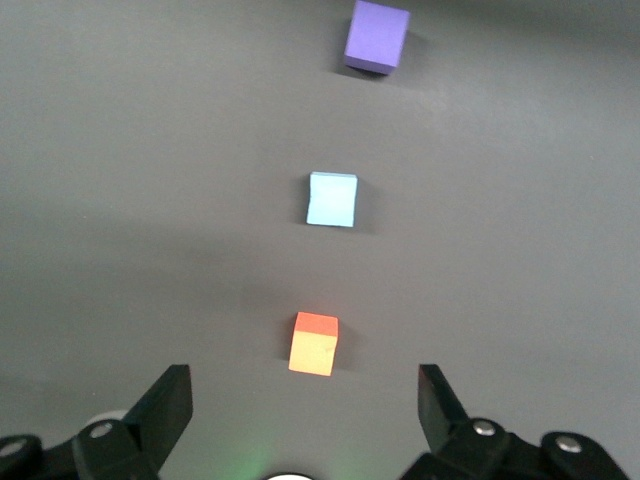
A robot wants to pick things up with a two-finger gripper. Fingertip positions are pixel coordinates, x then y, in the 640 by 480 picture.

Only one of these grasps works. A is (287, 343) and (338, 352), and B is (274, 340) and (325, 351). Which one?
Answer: A

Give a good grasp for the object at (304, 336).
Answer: [[286, 338], [340, 347]]

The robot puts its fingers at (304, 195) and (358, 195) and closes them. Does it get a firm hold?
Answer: Yes

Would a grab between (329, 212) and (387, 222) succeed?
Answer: No

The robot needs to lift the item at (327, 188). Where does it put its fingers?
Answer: [[303, 195], [360, 200]]

